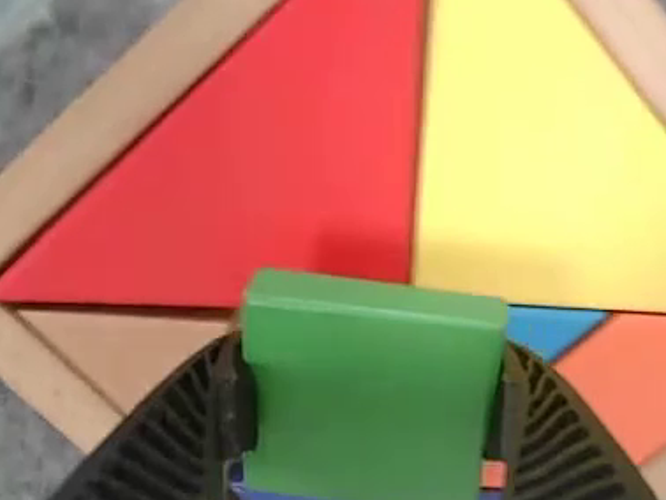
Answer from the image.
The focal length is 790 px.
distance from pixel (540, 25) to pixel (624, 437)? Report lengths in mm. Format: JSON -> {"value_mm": 76}
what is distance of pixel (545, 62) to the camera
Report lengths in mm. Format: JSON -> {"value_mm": 126}
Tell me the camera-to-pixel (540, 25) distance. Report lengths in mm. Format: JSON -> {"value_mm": 124}
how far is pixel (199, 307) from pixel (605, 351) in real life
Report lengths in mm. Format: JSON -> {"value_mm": 72}
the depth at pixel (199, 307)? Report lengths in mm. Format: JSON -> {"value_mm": 141}
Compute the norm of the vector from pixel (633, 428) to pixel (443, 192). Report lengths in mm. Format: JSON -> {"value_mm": 57}
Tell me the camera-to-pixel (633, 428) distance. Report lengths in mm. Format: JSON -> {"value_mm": 142}
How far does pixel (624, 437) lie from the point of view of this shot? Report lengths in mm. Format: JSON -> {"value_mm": 143}
